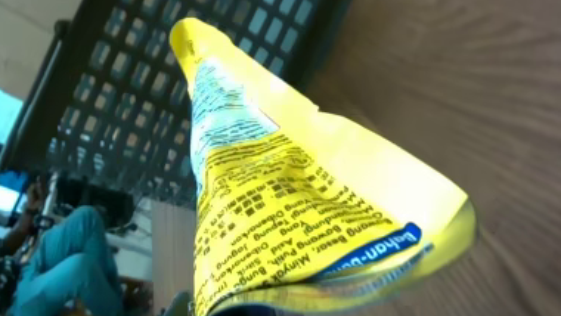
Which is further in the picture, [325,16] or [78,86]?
[325,16]

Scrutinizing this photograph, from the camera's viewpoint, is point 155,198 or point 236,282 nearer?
point 236,282

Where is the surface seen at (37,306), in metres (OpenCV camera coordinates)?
(-0.765, 0.471, 1.425)

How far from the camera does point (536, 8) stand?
351mm

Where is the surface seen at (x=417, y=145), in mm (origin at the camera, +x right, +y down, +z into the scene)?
(102, -10, 387)

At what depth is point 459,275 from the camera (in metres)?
0.313

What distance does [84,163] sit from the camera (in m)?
0.454

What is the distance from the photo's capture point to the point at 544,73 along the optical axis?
1.068 ft

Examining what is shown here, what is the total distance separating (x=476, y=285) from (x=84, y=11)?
1.196 ft

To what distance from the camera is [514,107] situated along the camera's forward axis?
33.3cm

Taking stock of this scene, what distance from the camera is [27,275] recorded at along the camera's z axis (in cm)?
153.5

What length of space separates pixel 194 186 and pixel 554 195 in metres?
0.358

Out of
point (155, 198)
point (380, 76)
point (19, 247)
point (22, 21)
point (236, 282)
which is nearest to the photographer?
point (236, 282)

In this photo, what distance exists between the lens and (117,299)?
1.573 m

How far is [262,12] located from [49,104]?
244 millimetres

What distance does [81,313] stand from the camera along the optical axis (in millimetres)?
1450

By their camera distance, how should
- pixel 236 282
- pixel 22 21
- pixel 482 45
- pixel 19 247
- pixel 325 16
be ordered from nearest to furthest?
pixel 236 282 → pixel 482 45 → pixel 325 16 → pixel 22 21 → pixel 19 247

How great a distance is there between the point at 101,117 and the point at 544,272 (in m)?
0.370

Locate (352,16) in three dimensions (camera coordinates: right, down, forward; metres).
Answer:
(0.078, -0.159, 0.554)

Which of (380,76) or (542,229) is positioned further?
(380,76)

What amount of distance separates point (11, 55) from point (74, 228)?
1127mm

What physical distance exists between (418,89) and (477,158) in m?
0.095

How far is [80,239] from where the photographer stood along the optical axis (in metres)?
1.729
